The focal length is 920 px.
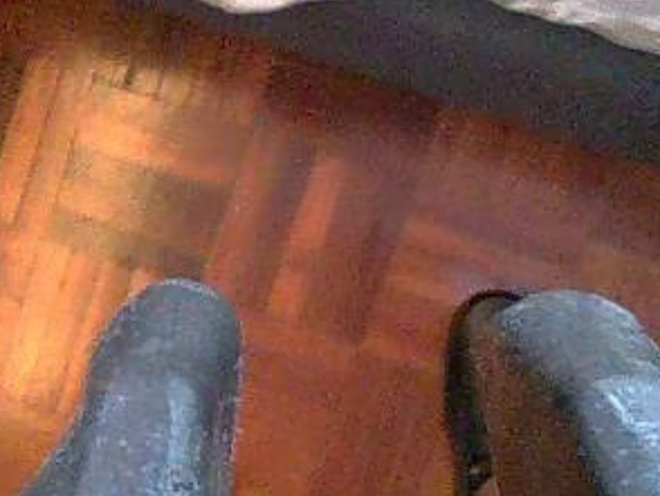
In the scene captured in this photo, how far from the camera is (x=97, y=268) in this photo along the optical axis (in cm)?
70.6

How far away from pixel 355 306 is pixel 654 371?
61.2 cm

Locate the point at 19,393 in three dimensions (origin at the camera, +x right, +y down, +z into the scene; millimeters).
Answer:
(-252, 118, 712)

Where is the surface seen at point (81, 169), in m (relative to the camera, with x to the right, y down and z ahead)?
(-0.197, -0.062, 0.705)

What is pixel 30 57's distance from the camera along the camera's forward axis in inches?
27.73

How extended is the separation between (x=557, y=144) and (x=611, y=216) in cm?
6.6

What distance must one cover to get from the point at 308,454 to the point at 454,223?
0.211 meters

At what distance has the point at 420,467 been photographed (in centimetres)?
68.5

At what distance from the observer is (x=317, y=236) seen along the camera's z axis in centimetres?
69.1

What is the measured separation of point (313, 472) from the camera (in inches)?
27.46

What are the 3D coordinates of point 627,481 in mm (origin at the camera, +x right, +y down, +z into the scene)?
(22, 17, 66)

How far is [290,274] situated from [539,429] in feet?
2.006

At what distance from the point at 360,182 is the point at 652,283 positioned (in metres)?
0.228

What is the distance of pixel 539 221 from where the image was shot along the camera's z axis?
2.208 feet

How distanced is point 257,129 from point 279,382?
0.644 ft

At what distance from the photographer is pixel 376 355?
68.9 centimetres

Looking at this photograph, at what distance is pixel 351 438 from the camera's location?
2.271 feet

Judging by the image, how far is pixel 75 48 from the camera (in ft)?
2.301
